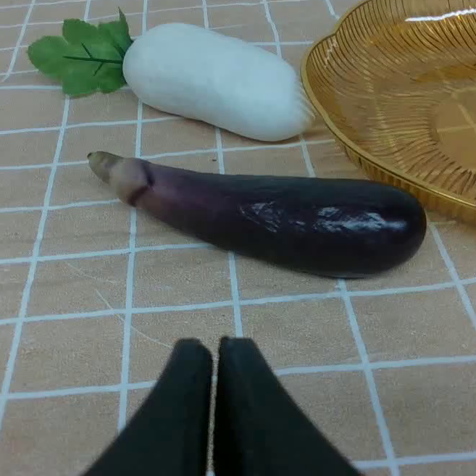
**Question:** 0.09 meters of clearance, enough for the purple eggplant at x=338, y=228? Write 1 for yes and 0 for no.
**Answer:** 1

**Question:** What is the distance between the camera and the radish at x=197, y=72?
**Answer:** The radish at x=197, y=72 lies at roughly 0.378 meters from the camera.

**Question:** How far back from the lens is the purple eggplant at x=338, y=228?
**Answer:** The purple eggplant at x=338, y=228 sits 0.278 meters from the camera.

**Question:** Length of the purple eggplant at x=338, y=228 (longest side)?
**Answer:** The physical length of the purple eggplant at x=338, y=228 comes to roughly 0.145 meters.

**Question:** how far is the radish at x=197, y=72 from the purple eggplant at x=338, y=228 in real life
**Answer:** The real-world distance between the purple eggplant at x=338, y=228 and the radish at x=197, y=72 is approximately 0.147 meters.

